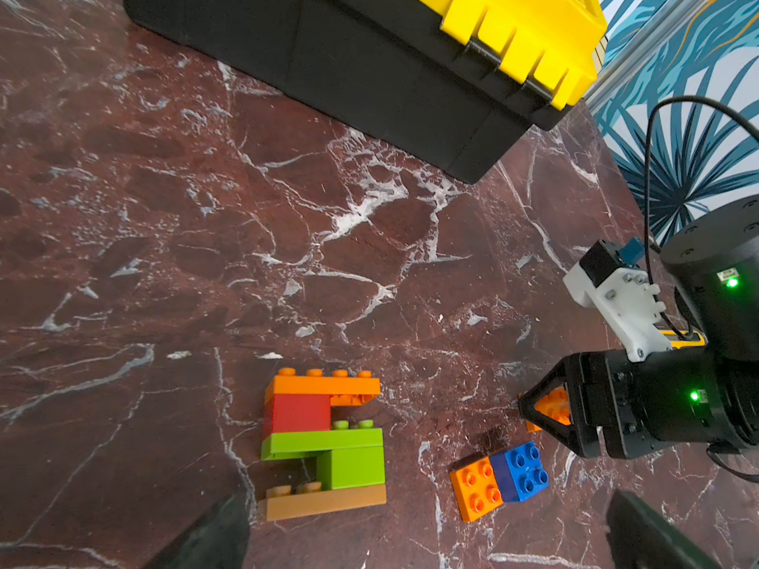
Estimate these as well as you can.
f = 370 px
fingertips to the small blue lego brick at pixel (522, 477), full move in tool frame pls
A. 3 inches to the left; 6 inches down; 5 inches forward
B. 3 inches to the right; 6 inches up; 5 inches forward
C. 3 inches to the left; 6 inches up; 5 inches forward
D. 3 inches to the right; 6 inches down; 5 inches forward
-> D.
